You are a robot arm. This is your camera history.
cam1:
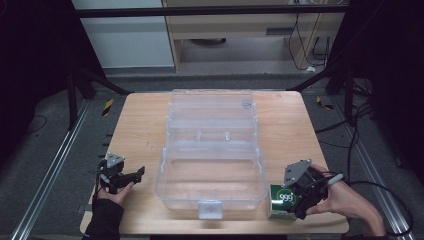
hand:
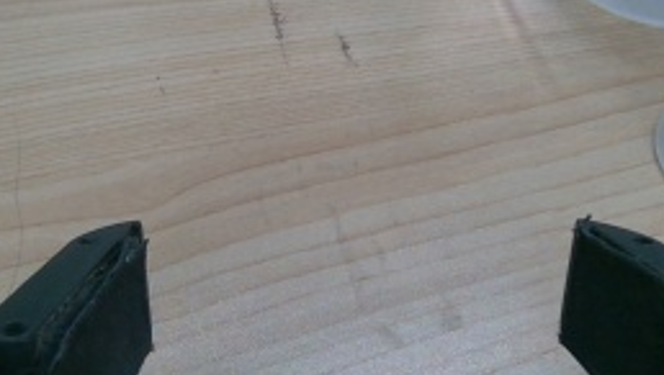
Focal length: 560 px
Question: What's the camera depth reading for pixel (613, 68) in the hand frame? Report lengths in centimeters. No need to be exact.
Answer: 21

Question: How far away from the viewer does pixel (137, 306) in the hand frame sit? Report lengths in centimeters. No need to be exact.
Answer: 9

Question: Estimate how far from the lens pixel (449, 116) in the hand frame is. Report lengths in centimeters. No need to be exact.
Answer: 19

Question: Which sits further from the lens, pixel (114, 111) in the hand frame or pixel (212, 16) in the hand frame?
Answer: pixel (212, 16) in the hand frame

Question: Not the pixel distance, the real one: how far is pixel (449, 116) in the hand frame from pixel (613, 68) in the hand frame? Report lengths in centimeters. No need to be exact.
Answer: 7

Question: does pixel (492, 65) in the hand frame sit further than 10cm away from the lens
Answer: yes

